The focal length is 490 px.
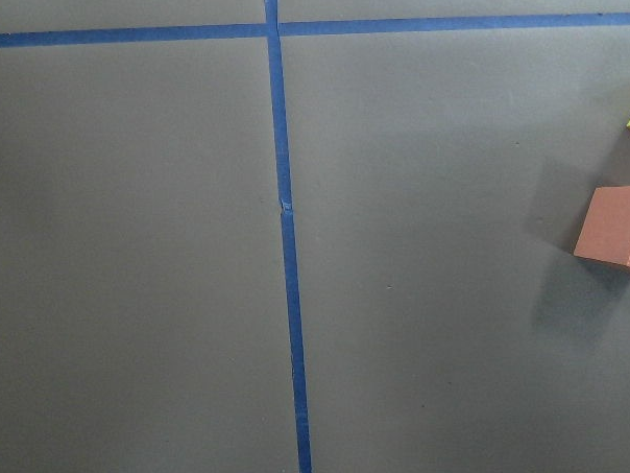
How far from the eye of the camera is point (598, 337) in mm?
403

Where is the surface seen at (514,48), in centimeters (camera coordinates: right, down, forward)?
(15.7, -14.8, 38.2)

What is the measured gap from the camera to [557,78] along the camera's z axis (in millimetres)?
387

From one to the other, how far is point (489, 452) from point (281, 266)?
233 mm

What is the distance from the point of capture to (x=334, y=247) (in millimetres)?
377

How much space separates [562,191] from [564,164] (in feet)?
0.072

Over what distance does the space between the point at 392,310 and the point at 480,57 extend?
0.210m

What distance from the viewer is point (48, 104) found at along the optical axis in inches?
13.84

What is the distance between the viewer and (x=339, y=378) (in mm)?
384

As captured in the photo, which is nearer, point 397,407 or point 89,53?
point 89,53

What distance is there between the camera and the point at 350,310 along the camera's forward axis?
381mm

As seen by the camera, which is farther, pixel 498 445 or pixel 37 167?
pixel 498 445

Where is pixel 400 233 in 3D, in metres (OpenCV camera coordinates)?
(0.067, -0.002, 0.382)

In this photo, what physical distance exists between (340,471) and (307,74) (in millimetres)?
313

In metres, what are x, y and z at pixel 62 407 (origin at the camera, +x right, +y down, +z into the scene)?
(-0.190, 0.129, 0.364)

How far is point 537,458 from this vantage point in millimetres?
403

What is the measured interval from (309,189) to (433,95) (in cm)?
12.1

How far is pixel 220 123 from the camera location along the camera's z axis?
364 mm

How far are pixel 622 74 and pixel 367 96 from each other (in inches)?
8.32

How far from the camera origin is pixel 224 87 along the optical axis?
362mm
